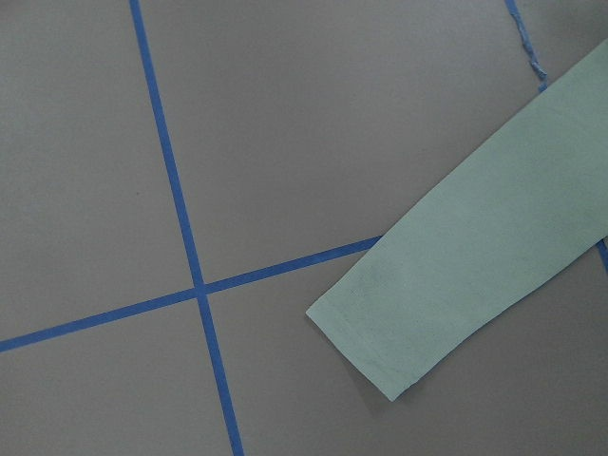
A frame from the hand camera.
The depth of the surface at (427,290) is 43.5 cm.
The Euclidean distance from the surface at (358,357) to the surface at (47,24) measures 48.0 cm.
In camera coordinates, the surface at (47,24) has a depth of 47.5 cm.
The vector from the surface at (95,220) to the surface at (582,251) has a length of 48.9 cm.
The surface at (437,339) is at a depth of 42.7 cm.
